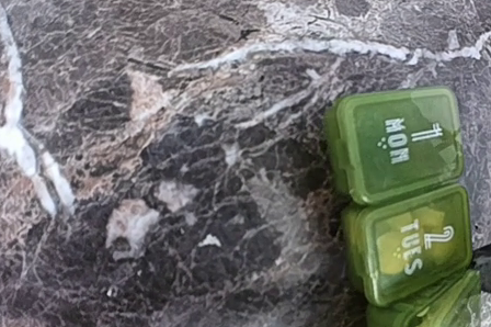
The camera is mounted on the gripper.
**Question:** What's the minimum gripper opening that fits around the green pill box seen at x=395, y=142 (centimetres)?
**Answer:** 3.1 cm

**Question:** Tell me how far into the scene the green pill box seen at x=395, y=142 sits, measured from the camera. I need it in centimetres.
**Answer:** 10.6 cm

